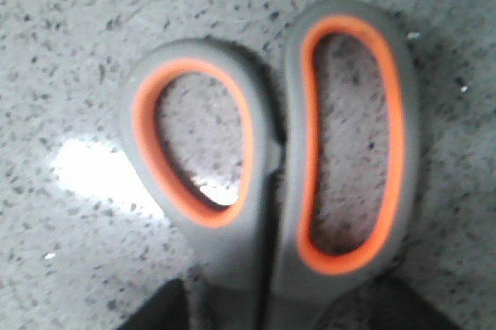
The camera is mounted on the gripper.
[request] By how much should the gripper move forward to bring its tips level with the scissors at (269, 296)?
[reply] 6 millimeters.
